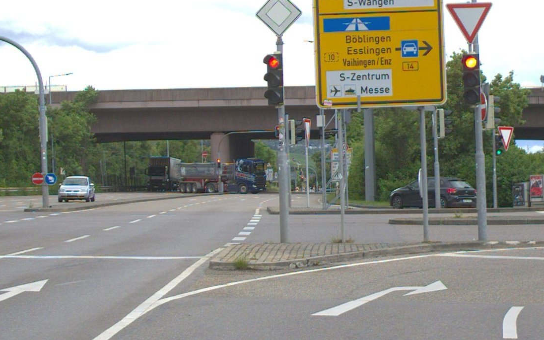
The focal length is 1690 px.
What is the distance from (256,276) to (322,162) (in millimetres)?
40292

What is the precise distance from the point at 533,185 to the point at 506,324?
57102 millimetres

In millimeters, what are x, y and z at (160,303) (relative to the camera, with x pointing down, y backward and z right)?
(1357, -17319, -1141)

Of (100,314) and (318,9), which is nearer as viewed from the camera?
(100,314)

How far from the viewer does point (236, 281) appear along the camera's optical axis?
20.9 meters

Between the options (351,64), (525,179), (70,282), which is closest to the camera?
(70,282)

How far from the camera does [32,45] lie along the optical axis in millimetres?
59675

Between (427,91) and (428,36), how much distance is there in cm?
96

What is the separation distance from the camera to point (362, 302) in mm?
17632

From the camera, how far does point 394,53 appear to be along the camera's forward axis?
29271 mm

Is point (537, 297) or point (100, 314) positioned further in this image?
point (537, 297)

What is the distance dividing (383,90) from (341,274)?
295 inches

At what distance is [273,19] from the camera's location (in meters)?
29.6

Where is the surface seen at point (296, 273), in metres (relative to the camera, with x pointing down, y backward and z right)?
(1.36, -22.22, 0.33)

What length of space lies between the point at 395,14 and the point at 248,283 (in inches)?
393

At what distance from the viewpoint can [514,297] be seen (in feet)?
60.0

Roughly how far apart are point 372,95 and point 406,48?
100 centimetres

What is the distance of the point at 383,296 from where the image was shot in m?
18.3

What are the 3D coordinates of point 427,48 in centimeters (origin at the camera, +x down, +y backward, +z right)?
(-210, -2924, 270)

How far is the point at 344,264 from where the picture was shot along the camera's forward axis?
78.5 ft

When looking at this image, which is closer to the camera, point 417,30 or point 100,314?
point 100,314

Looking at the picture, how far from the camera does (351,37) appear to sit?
29311 mm

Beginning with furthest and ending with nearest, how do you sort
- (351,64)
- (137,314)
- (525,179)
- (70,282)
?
(525,179) → (351,64) → (70,282) → (137,314)
